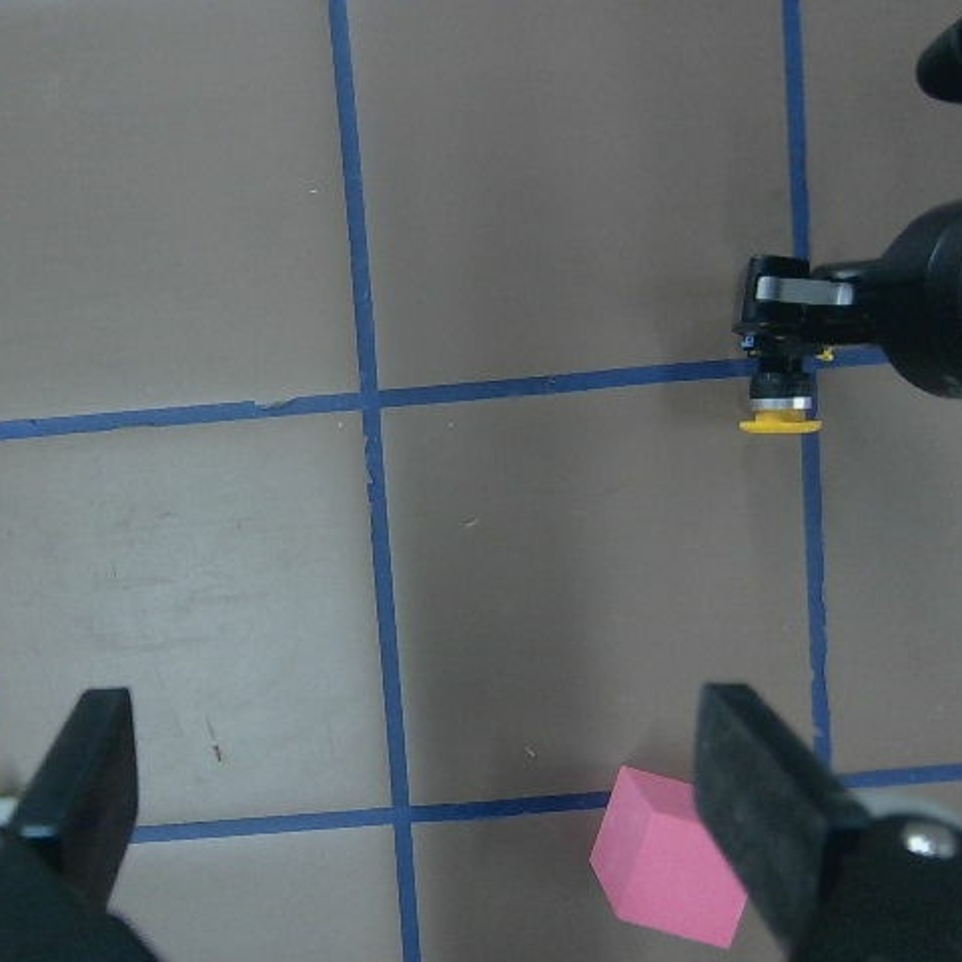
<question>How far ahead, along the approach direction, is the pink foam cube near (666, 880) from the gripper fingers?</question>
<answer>around 278 mm</answer>
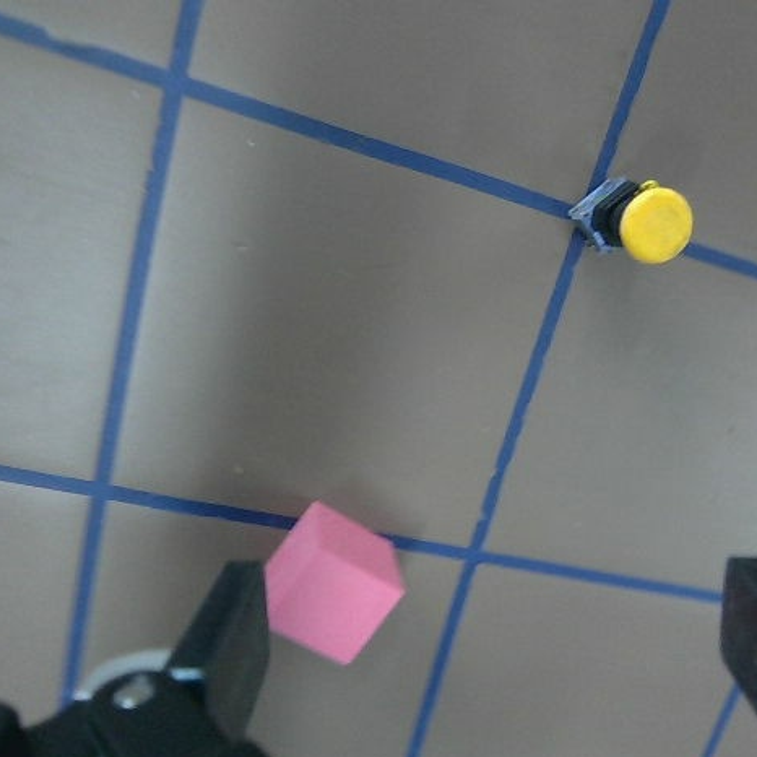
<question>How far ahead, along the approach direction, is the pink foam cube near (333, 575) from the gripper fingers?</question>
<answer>around 254 mm</answer>
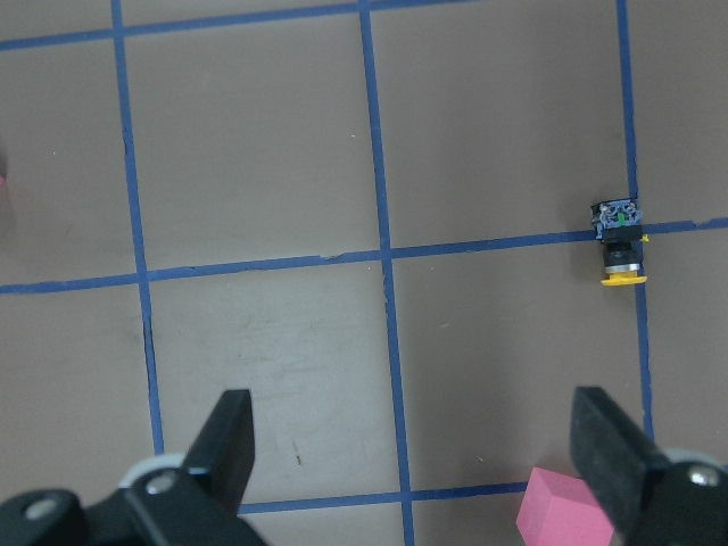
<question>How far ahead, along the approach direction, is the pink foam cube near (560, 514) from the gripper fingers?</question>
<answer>around 262 mm</answer>
